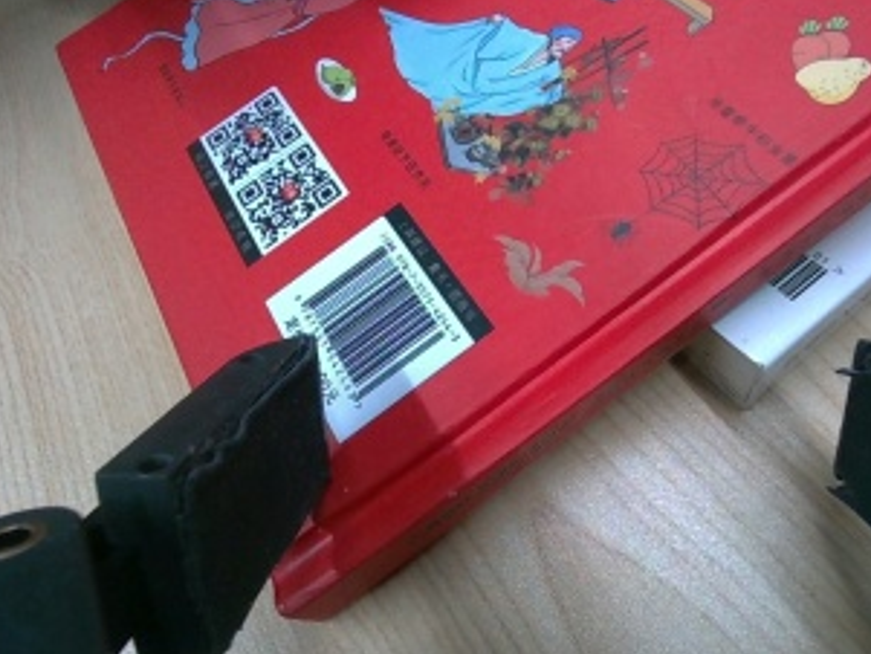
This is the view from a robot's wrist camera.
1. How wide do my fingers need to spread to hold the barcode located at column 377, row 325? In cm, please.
It's about 1.4 centimeters across.
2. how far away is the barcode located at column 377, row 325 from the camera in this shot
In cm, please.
About 9.5 centimeters from the camera.
